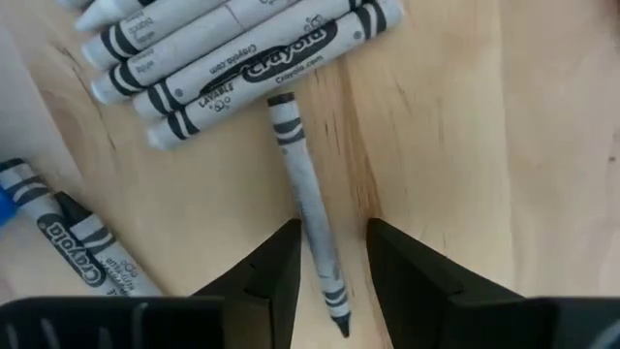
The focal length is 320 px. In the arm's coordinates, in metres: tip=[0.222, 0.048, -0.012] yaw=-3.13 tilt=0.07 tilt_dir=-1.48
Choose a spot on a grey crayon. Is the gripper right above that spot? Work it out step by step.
Grey crayon: pixel (283, 103)
Where the gripper would land: (338, 228)
Gap right in the picture: about -0.018 m
Gap up in the picture: about 0.042 m
Picture right, in the arm's axes = (cos(yaw), sin(yaw)) = (cos(-3.13), sin(-3.13)) = (-1.000, -0.012)
Picture up, in the arm's axes = (-sin(yaw), cos(yaw)) = (0.012, -1.000)
Move = gap right * picture right + gap up * picture up = -0.018 * (-1.000, -0.012) + 0.042 * (0.012, -1.000) = (0.019, -0.042) m
Goal = tip + move = (0.222, 0.048) + (0.019, -0.042) = (0.241, 0.006) m
Distance to move = sqrt(0.019^2 + (-0.042)^2) = 0.046 m
Lined up (within 0.02 m)? 0.046 >= 0.02, so no
